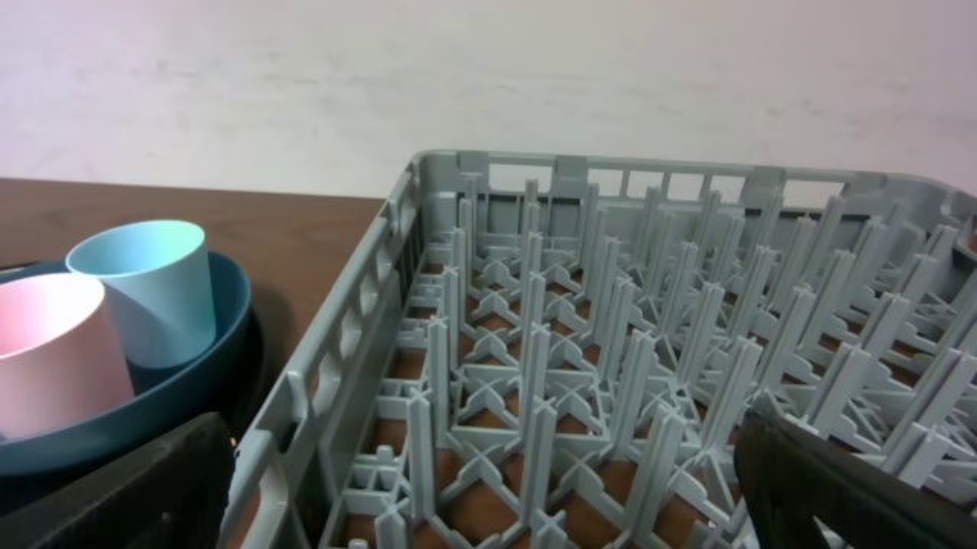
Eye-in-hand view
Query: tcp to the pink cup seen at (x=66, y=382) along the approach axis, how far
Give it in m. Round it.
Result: 0.13 m
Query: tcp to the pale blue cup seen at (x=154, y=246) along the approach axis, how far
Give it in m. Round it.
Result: 0.25 m
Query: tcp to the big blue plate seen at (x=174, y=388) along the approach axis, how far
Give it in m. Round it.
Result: 0.15 m
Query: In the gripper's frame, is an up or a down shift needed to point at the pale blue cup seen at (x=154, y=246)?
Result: down
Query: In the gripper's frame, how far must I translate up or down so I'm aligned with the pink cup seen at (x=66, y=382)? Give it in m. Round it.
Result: down: 0.08 m
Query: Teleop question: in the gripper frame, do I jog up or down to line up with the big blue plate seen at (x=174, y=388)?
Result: down
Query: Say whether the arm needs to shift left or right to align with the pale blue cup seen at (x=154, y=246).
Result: left
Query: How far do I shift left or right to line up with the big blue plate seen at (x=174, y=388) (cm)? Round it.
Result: left: 17 cm
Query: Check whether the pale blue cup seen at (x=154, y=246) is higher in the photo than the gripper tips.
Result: yes
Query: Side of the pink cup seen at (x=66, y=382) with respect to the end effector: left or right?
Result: left
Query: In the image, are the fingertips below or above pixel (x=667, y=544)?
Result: above
